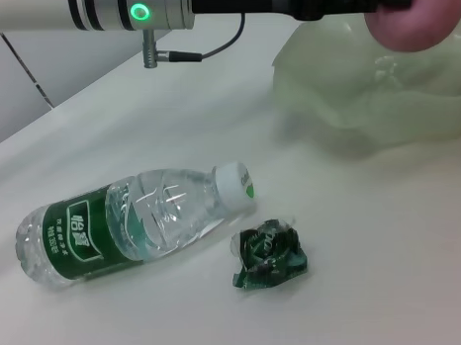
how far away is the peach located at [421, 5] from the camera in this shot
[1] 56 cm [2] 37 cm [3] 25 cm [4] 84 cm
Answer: 2
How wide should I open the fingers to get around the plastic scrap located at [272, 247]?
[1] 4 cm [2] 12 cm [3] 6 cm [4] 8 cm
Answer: 1
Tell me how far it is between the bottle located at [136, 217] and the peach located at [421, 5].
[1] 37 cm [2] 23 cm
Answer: 2
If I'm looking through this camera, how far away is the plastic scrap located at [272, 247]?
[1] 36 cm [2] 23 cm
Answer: 1
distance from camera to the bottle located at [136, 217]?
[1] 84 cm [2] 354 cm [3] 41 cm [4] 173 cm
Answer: 3
